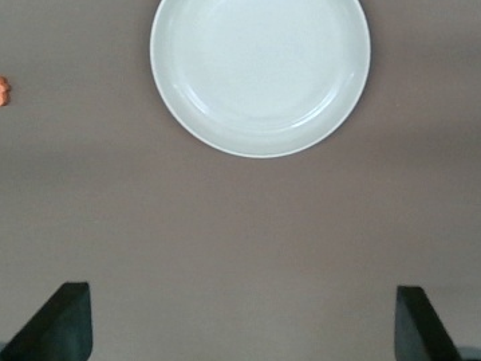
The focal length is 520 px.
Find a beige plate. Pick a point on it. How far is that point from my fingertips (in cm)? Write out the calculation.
Where the fingertips would meet: at (247, 297), depth ≈ 16.4 cm
Beige plate: at (260, 48), depth ≈ 48.6 cm
Ahead = object depth - fingertip depth = 48.6 - 16.4 = 32.2 cm
Right of the fingertips ≈ -0.9 cm
Down from the fingertips ≈ -11.5 cm
Straight-line distance = sqrt(ahead^2 + right^2 + down^2) = sqrt(32.2^2 + (-0.9)^2 + (-11.5)^2) = 34.2 cm
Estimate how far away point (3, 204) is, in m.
0.545
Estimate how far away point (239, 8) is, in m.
0.474
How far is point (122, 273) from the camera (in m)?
0.569
